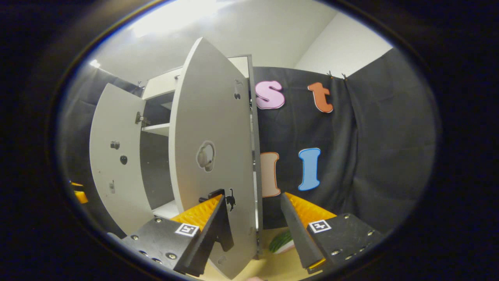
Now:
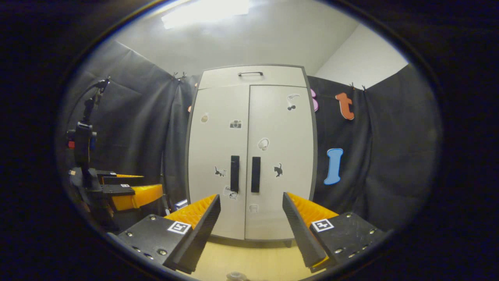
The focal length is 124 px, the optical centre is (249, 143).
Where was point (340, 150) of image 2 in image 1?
[316, 150]
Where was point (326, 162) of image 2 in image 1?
[299, 166]
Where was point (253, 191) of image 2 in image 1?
hidden
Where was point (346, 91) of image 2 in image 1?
[322, 81]
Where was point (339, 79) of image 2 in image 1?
[317, 69]
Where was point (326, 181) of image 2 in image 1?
[300, 187]
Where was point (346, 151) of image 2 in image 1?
[324, 150]
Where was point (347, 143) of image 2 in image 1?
[326, 141]
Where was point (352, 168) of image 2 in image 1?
[334, 169]
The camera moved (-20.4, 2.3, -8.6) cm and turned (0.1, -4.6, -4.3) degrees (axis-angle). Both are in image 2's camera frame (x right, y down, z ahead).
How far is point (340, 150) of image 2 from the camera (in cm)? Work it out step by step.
Same point in image 1: (316, 150)
Lens distortion: too large to triangulate
Depth by eye ≈ 75.7 cm
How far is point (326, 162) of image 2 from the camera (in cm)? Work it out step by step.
Same point in image 1: (299, 166)
Lens distortion: too large to triangulate
Depth by eye ≈ 76.4 cm
